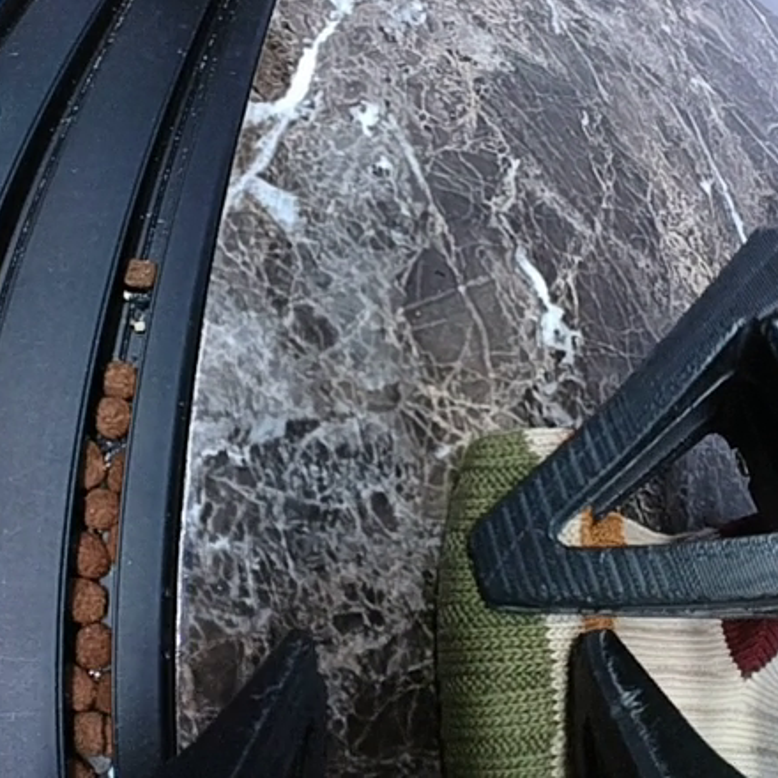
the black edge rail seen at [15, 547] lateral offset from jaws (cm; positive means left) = 7.4
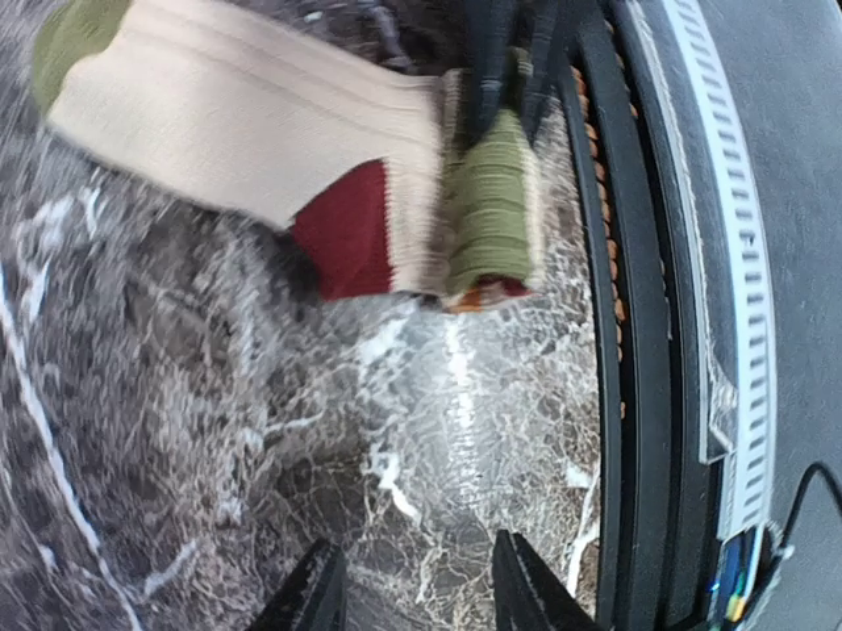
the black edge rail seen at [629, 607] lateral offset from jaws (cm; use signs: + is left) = -10.1
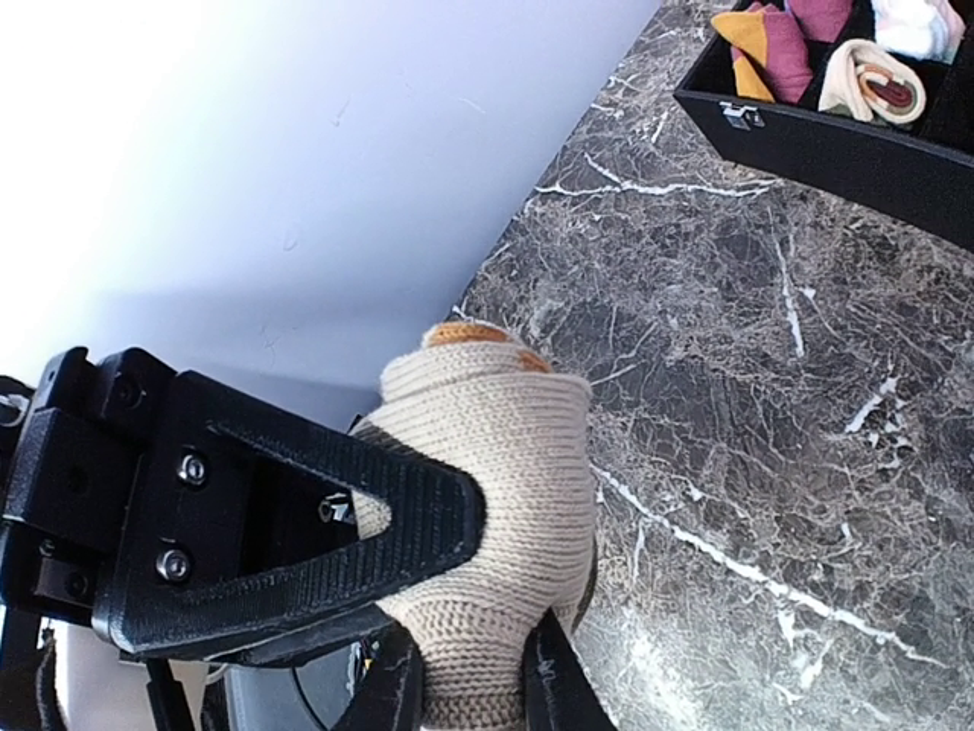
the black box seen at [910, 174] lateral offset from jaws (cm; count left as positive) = -21.8
